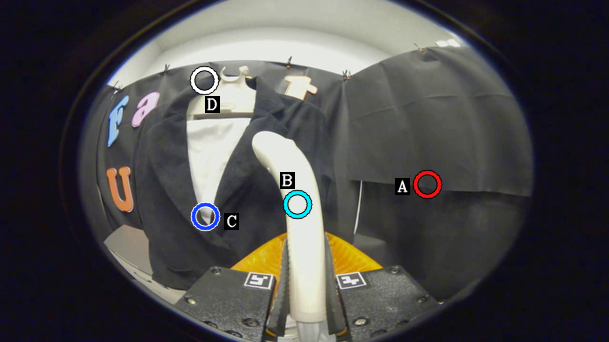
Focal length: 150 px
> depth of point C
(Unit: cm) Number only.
18.4
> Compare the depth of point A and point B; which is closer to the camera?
point B
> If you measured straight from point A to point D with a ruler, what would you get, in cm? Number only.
65.6
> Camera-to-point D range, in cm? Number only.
19.9
